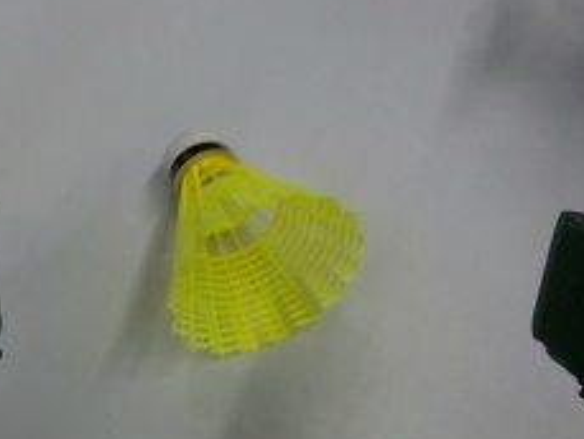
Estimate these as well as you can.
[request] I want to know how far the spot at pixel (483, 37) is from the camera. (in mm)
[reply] About 296 mm.
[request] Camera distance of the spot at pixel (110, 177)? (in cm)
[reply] About 21.6 cm.
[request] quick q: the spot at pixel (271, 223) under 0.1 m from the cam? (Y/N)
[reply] N.
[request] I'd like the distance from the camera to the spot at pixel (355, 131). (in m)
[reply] About 0.249 m.
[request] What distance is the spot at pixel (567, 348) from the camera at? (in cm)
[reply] About 9.2 cm.
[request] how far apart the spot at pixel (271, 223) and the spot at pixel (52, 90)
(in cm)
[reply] About 11.9 cm.
